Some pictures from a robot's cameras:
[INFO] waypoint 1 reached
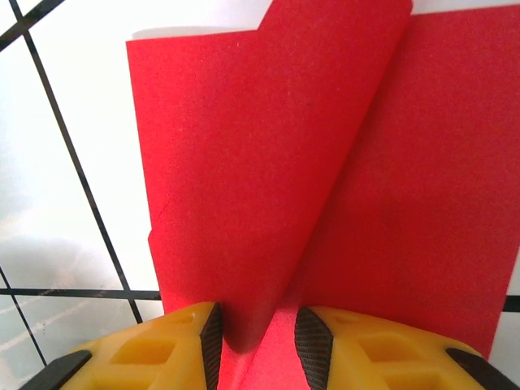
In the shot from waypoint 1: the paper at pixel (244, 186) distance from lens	8.2 cm
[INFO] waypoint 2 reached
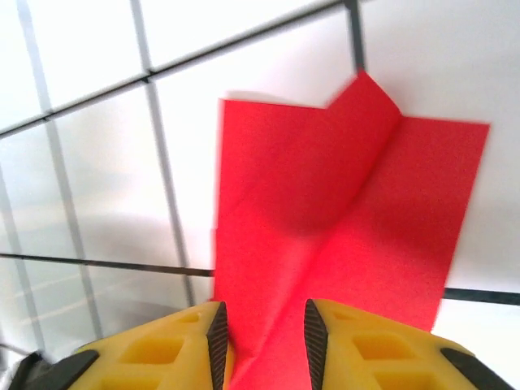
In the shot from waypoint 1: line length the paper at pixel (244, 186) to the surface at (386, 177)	3.4 cm
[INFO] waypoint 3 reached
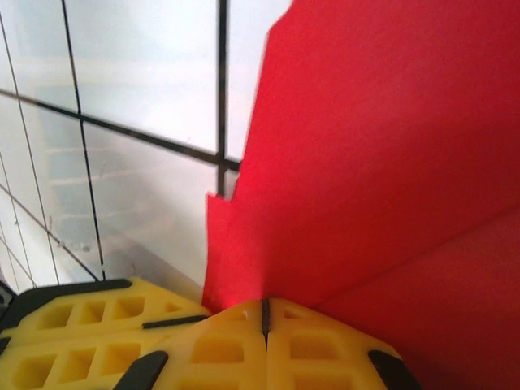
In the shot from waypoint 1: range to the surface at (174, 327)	7.3 cm
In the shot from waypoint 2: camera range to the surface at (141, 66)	15.7 cm
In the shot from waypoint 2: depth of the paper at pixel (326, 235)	12.2 cm
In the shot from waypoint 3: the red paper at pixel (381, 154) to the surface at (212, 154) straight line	5.2 cm
